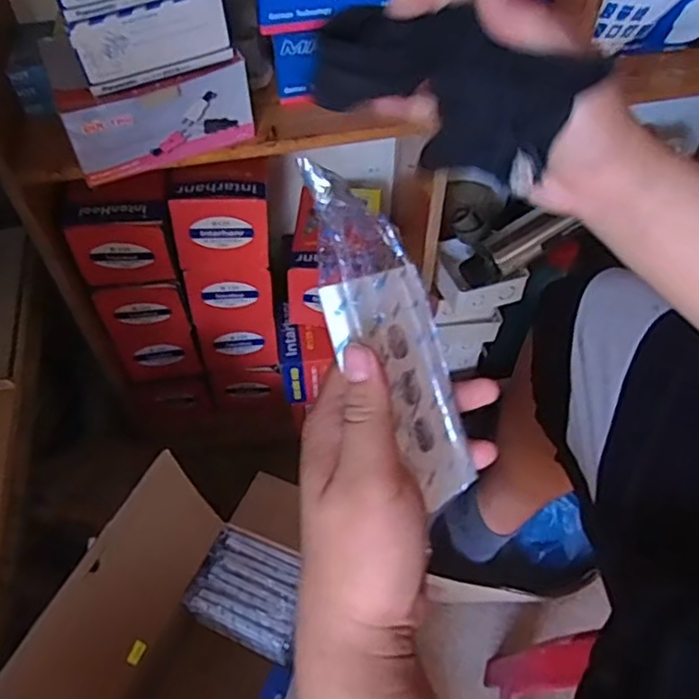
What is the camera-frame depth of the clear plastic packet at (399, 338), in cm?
31.6
